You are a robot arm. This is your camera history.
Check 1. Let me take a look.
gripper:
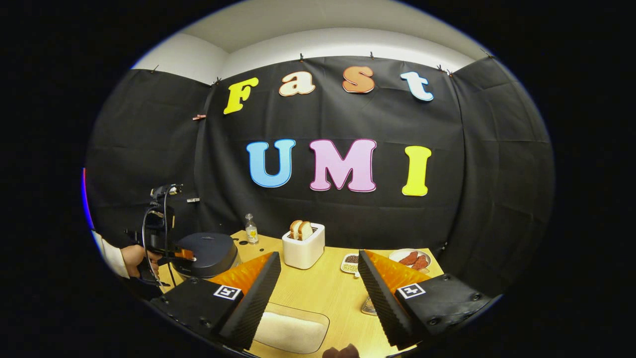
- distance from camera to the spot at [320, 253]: 25.9 inches
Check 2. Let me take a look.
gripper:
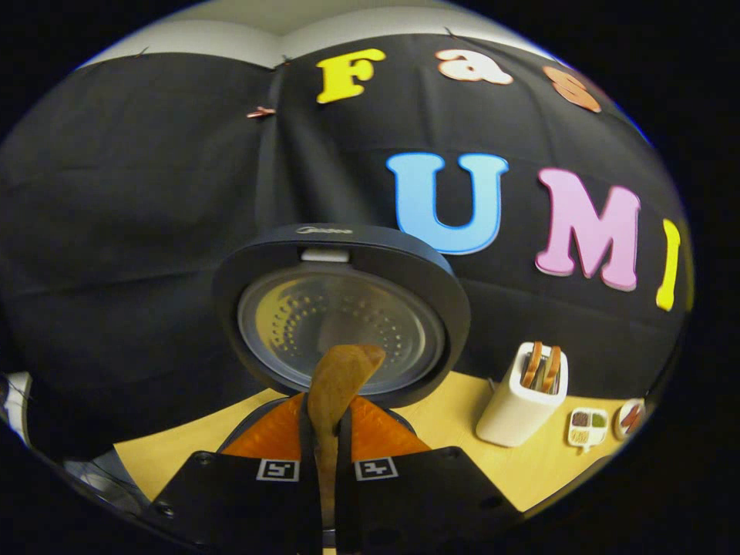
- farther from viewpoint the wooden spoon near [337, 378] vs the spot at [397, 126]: The spot at [397, 126]
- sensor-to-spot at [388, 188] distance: 24.7 inches
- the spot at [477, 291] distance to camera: 23.4 inches
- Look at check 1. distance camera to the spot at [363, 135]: 31.2 inches
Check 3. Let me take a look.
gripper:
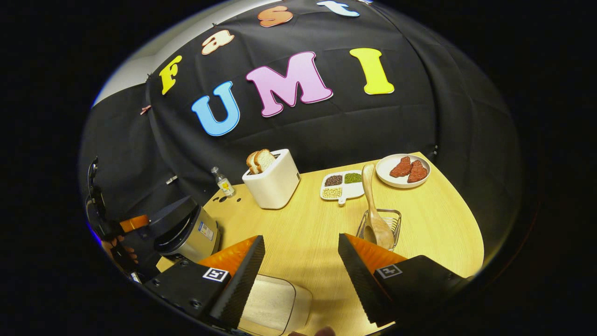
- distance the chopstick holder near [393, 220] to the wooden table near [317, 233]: 7.6 inches
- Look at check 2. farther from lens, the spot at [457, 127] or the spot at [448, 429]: The spot at [457, 127]
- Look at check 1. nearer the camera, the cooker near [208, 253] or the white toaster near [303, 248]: The cooker
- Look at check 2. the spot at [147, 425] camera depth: 19.3 inches
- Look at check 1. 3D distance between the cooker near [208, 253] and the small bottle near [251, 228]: 15.2 inches
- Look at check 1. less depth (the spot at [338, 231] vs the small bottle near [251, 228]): The small bottle near [251, 228]
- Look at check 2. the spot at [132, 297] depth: 21.2 inches
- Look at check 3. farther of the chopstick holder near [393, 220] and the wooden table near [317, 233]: The wooden table
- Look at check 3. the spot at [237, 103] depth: 24.9 inches
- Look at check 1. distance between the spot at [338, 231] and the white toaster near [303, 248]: 13.9 inches
